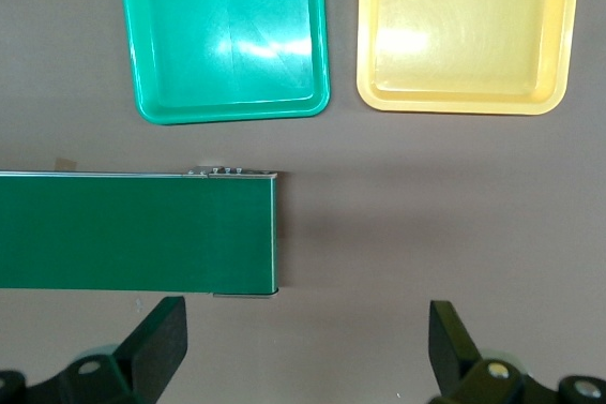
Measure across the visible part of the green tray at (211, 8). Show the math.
Real size ≈ 25.0 cm
Opposite edges: (126, 13), (324, 2)
Size in the image = √((324 - 126)² + (13 - 2)²) = 198 px
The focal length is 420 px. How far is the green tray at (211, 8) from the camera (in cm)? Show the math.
Distance from the camera = focal length × real size / size in the image = 420 × 25.0 / 198 = 53.0 cm
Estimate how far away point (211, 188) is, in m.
0.505
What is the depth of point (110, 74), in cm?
55.5
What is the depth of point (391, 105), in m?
0.529
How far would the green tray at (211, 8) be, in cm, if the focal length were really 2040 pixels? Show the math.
Distance from the camera = focal length × real size / size in the image = 2040 × 25.0 / 198 = 257.6 cm
